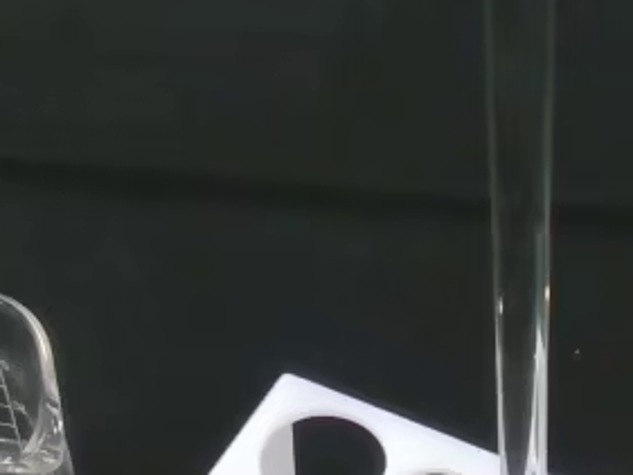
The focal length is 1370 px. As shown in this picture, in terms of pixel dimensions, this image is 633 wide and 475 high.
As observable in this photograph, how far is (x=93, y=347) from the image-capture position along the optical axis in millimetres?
489

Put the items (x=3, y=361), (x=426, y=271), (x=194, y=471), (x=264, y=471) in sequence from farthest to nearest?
(x=426, y=271)
(x=194, y=471)
(x=3, y=361)
(x=264, y=471)

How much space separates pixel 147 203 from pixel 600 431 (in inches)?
7.86

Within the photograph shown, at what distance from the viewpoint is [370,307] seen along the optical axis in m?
0.501

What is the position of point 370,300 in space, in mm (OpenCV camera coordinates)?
(20, 23, 503)

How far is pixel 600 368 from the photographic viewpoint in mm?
476

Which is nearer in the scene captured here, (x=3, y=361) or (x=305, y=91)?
(x=3, y=361)

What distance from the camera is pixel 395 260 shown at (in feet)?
1.700

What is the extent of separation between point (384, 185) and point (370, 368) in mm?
98

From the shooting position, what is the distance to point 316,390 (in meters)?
0.355

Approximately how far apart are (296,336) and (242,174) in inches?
3.70

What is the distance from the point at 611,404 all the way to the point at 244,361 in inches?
4.96

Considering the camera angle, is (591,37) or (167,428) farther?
(591,37)

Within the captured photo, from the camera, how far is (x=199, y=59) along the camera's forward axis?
2.029 ft

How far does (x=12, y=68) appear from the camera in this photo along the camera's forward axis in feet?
2.022

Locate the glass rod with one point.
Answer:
(519, 336)

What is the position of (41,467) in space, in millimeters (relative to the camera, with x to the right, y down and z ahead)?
(-67, 56, 337)

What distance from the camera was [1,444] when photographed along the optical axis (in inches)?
16.00
